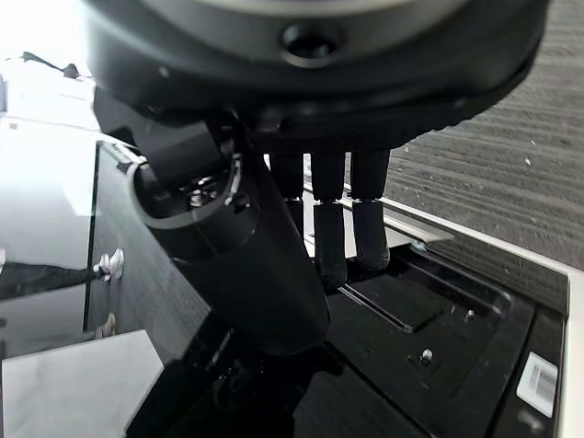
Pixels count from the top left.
Input: From this vantage point, how far off is the spot at (266,261)?
A) 0.109 metres
B) 0.043 metres
C) 0.068 metres
Output: C
Input: Looking at this photo, what's the depth of the spot at (300,342)?
A) 0.185 metres
B) 0.089 metres
C) 0.043 metres
D) 0.021 metres
Output: B
Input: what is distance between the spot at (124,406) and the spot at (288,326)
A) 0.054 metres
B) 0.115 metres
C) 0.079 metres
Output: C
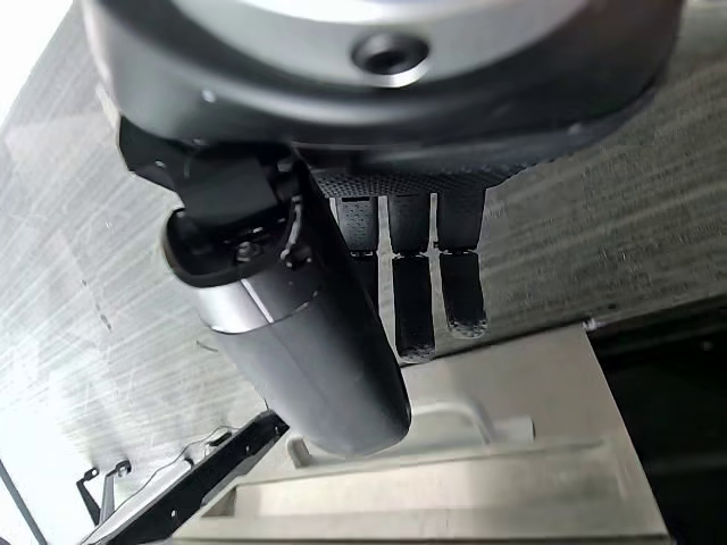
Input: From this vantage point, how far off is the spot at (82,125)?
A) 0.602 metres
B) 1.041 metres
C) 0.348 metres
Output: B
Input: Looking at this photo, what's the depth of the spot at (207,344)?
A) 0.738 metres
B) 1.040 metres
Output: B
Input: what is distance between the spot at (424,332) and the spot at (47,157)
A) 2.985 metres
B) 5.745 metres
C) 1.551 metres
Output: C
